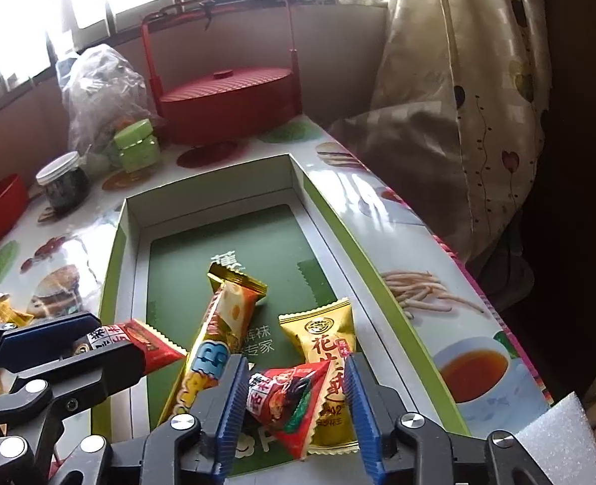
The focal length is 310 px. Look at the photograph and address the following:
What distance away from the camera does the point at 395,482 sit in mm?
58

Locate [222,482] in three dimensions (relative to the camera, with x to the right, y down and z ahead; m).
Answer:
(-0.020, 0.061, 0.060)

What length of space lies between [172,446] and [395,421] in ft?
0.20

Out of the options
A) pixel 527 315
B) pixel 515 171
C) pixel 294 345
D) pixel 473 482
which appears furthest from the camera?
pixel 527 315

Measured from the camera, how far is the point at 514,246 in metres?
0.55

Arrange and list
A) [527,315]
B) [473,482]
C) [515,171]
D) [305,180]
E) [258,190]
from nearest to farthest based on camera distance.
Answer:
[473,482], [305,180], [258,190], [515,171], [527,315]

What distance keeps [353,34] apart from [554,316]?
2.651 ft

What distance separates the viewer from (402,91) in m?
0.59

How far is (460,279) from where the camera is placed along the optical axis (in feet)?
0.60

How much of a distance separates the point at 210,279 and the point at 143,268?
0.08 meters

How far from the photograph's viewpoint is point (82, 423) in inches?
4.91

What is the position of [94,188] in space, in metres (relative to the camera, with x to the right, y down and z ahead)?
(-0.284, -0.086, 0.364)

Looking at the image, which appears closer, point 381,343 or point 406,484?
point 406,484

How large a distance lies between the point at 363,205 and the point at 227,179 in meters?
0.12

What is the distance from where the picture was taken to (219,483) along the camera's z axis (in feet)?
0.19

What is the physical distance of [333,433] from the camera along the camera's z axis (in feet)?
0.33

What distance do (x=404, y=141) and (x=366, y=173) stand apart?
0.29m

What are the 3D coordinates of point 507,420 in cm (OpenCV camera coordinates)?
(10.7, 8.5, 10.9)

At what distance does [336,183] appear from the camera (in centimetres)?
28.5

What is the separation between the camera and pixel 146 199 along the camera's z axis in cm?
23.9

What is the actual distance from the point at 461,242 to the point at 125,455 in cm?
54.8

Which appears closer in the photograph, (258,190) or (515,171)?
(258,190)

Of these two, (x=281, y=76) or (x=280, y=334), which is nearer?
(x=280, y=334)
